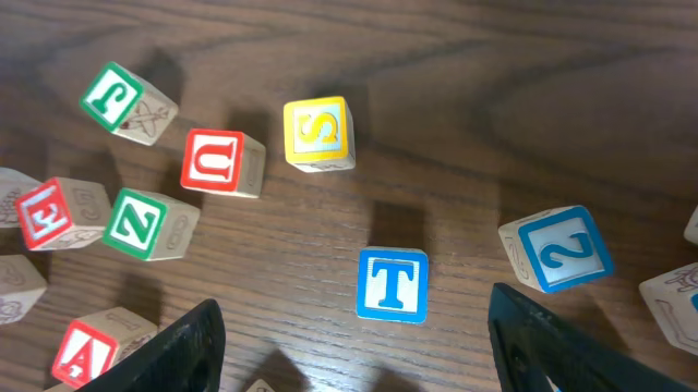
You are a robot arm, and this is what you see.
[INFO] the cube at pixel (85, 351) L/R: left
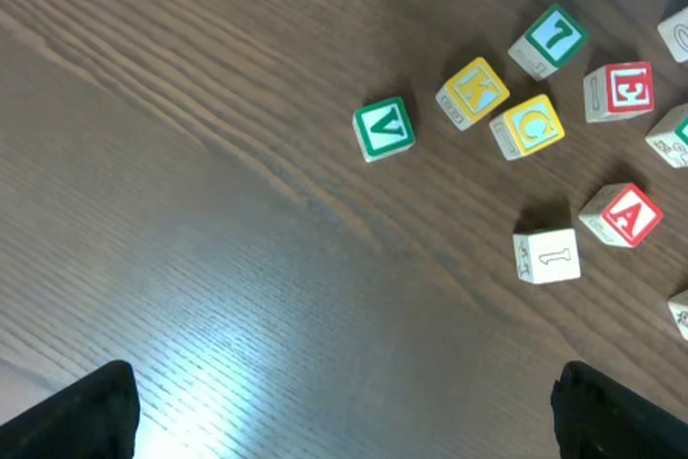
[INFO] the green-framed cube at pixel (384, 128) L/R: right
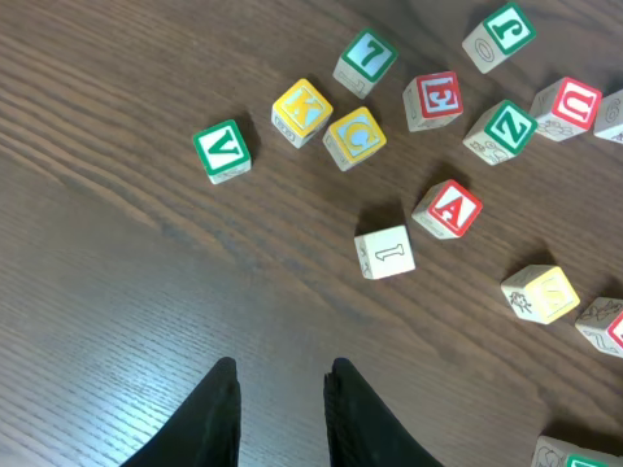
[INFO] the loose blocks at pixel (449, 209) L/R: right
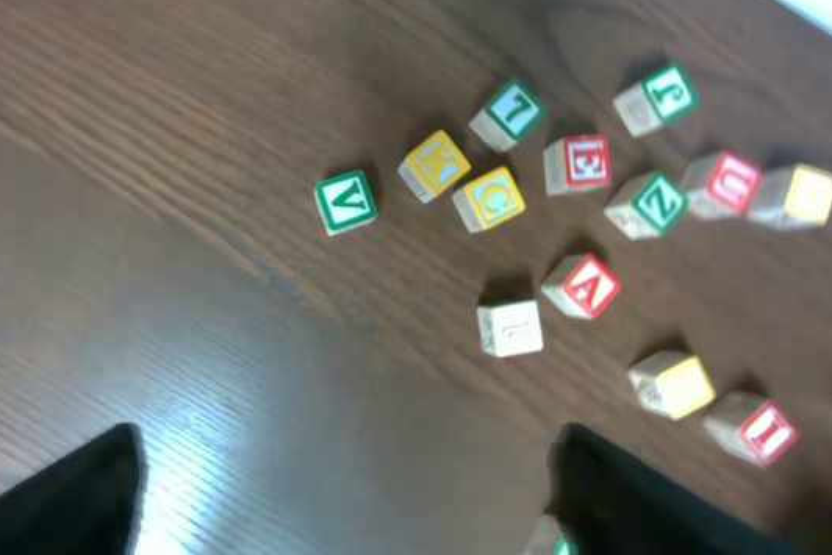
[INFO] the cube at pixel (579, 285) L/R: right
